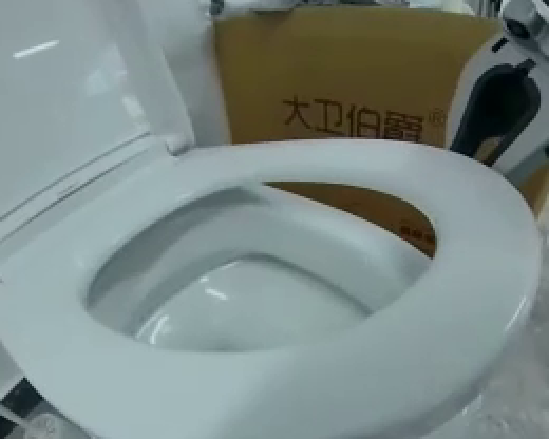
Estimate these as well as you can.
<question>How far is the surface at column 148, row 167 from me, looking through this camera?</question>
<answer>18.9 in or so.</answer>
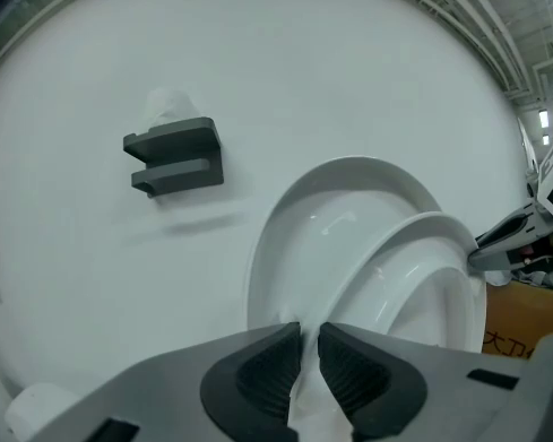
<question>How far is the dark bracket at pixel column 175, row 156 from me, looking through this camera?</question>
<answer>12.8 in or so.</answer>
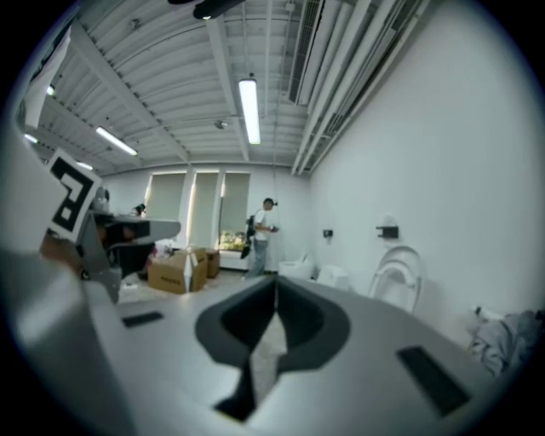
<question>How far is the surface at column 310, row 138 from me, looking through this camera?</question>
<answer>80.0 in or so.</answer>
